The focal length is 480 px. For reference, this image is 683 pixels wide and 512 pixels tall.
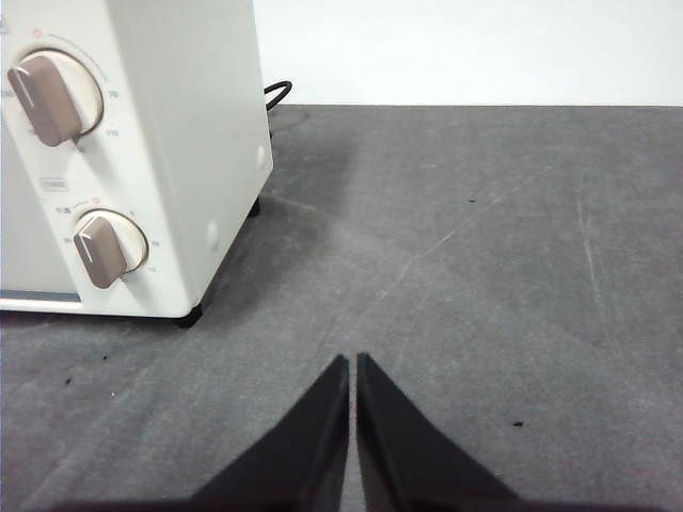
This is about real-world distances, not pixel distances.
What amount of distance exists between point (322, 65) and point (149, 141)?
0.490 m

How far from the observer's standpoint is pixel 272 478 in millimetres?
71

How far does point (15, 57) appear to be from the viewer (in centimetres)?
19.8

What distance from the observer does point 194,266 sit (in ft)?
0.890

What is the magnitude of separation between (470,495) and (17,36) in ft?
0.759

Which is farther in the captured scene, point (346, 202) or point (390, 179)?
point (390, 179)

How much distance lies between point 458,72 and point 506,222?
32.4cm

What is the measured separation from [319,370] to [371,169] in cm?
28.3

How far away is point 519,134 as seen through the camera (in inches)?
22.83

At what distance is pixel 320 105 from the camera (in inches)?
27.30

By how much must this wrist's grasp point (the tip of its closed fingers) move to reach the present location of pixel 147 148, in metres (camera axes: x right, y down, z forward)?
(-0.093, -0.078, 0.096)

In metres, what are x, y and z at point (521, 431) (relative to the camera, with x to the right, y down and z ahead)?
(0.085, 0.088, 0.240)

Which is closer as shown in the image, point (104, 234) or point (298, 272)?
point (104, 234)

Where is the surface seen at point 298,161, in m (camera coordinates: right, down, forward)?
(-0.057, -0.102, 0.529)

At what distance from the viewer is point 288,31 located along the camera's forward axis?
2.100ft

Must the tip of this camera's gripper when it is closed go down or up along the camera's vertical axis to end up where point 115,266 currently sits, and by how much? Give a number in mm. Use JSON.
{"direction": "up", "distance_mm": 24}

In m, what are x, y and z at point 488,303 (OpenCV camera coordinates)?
(0.093, 0.033, 0.323)

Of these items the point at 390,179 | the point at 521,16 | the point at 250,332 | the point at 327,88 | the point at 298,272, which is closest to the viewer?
the point at 250,332

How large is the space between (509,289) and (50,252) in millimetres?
283

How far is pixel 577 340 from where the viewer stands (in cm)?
29.2

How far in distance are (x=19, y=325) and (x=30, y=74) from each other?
0.634 ft

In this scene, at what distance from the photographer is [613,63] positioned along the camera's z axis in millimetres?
626

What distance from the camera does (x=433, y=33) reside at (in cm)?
62.5

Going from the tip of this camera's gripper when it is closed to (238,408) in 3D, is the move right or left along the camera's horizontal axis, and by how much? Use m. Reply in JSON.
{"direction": "left", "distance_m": 0.060}

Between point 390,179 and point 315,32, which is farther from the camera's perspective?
point 315,32

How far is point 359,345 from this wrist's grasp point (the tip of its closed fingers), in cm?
17.3

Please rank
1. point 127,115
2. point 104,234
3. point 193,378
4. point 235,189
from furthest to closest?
point 235,189 → point 193,378 → point 104,234 → point 127,115
